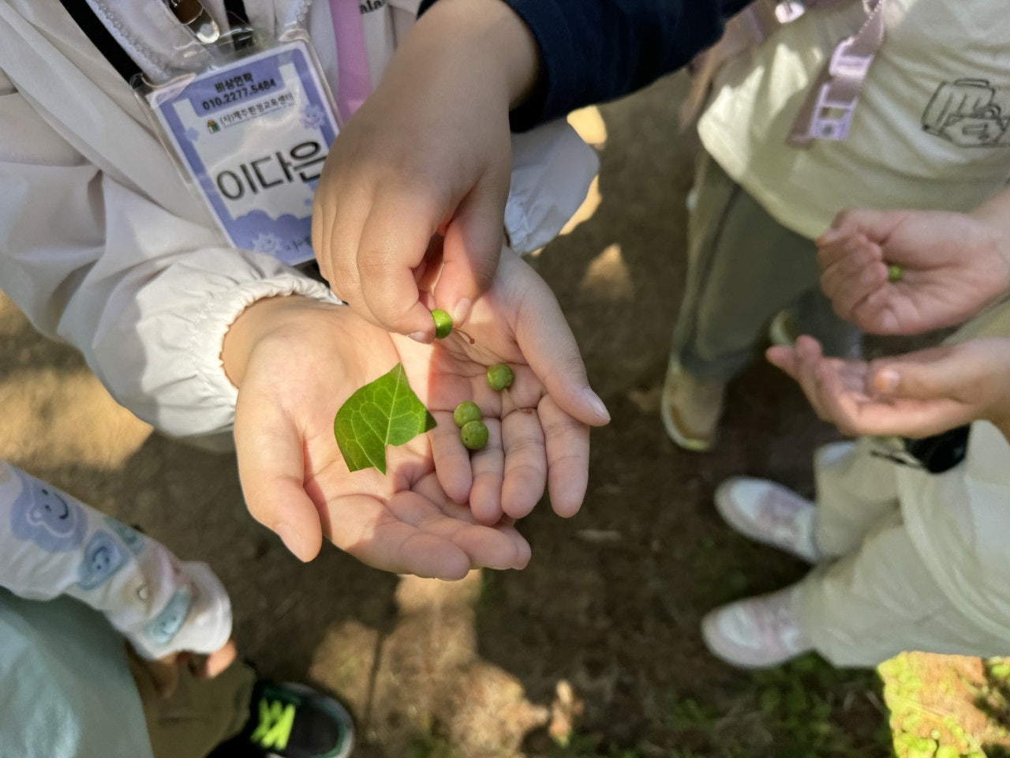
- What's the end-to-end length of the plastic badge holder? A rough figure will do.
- 125 millimeters
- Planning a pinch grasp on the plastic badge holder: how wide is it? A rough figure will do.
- 89 millimeters
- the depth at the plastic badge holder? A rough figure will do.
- 488 millimeters
